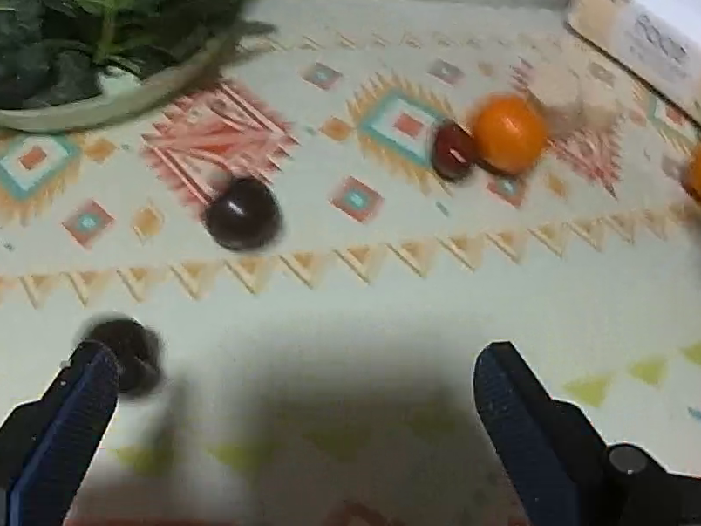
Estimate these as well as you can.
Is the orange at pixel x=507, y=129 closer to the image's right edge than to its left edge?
Yes
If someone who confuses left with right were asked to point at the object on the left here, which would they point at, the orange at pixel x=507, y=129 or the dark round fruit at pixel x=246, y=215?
The orange
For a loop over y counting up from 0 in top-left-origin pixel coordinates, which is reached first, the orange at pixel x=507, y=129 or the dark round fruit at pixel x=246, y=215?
The orange
